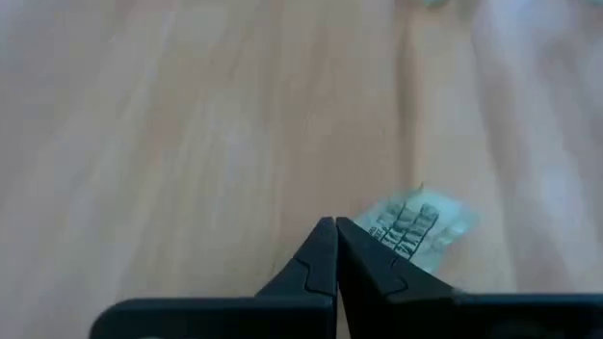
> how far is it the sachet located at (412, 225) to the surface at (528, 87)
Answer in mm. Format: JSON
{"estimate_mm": 141}
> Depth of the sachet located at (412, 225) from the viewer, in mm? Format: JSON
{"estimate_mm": 129}
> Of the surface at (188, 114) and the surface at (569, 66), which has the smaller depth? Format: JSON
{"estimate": "surface at (188, 114)"}
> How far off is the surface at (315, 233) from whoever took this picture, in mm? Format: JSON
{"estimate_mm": 91}
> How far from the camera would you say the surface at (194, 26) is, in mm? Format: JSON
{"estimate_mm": 168}
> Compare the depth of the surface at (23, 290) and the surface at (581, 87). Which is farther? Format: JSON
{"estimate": "surface at (581, 87)"}
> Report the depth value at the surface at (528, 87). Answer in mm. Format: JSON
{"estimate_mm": 196}
